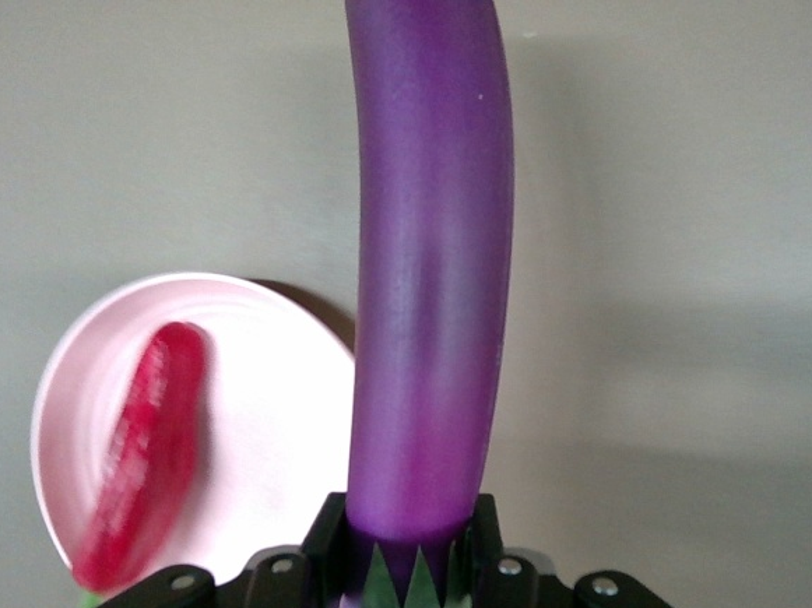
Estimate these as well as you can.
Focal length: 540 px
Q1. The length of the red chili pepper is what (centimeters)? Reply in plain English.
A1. I'd say 13.4 centimeters.

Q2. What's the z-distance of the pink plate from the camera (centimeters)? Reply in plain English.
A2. 27.5 centimeters from the camera.

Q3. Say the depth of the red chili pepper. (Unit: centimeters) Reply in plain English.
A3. It's roughly 25.3 centimeters from the lens.

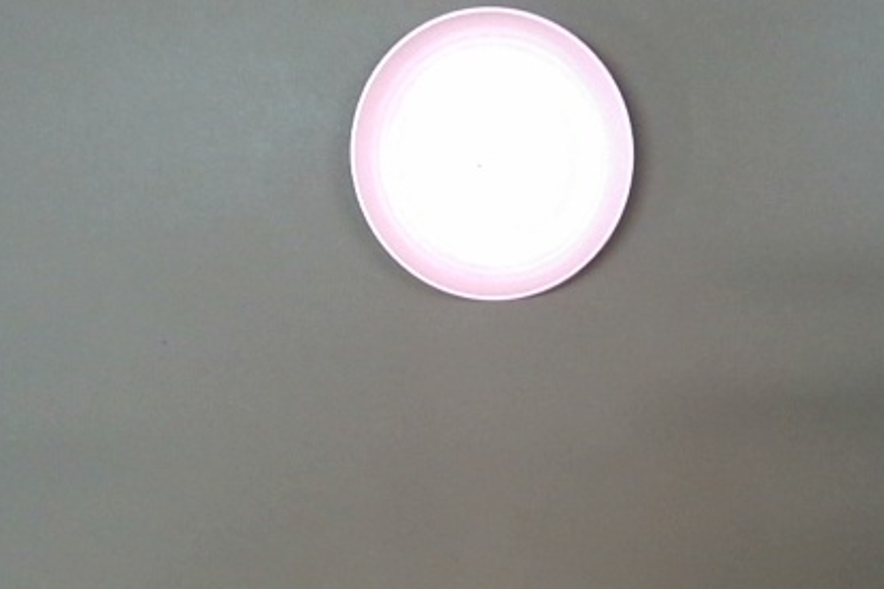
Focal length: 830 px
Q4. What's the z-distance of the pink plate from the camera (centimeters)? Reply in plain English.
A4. 59.4 centimeters from the camera.

